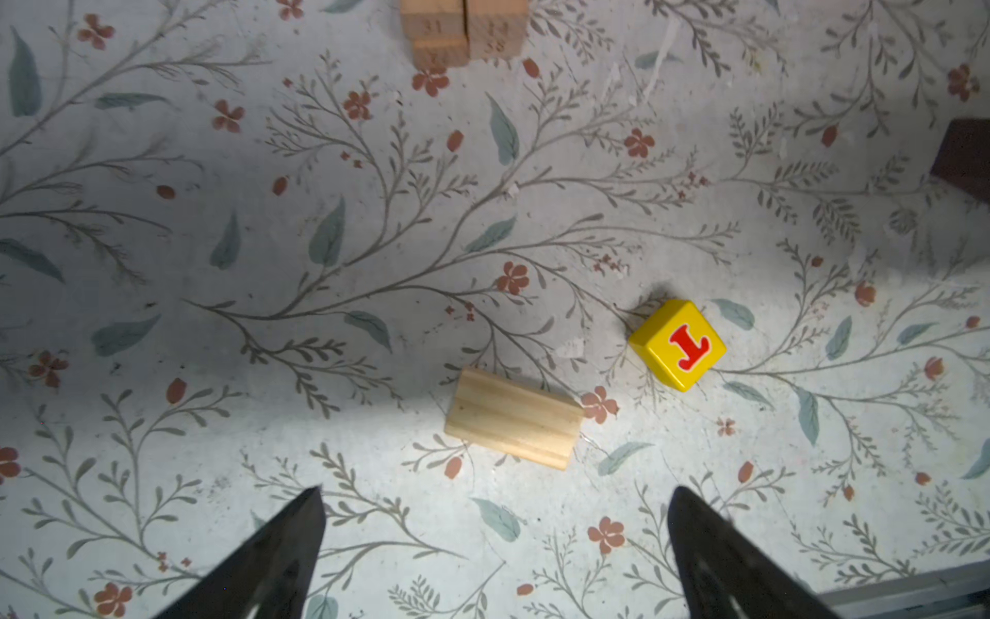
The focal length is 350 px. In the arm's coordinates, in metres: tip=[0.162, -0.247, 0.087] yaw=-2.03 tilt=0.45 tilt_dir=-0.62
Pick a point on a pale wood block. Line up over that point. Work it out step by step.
Pale wood block: pixel (524, 422)
Spot straight below the gripper: (480, 425)
Offset right in the picture ≈ 0.020 m
Offset up in the picture ≈ 0.002 m
Picture right, in the arm's axes = (cos(yaw), sin(yaw)) = (cos(-2.03), sin(-2.03)) = (-0.443, -0.896)
Picture up, in the arm's axes = (-sin(yaw), cos(yaw)) = (0.896, -0.443)
Move = offset right · picture right + offset up · picture up = 0.020 · (-0.443, -0.896) + 0.002 · (0.896, -0.443) = (-0.007, -0.019) m
New position = tip + move = (0.162, -0.247) + (-0.007, -0.019) = (0.155, -0.266) m
Length of the move = √((-0.007)² + (-0.019)²) = 0.02025 m
Lined up to begin with (within 0.02 m)? 0.02025 ≥ 0.02, so no
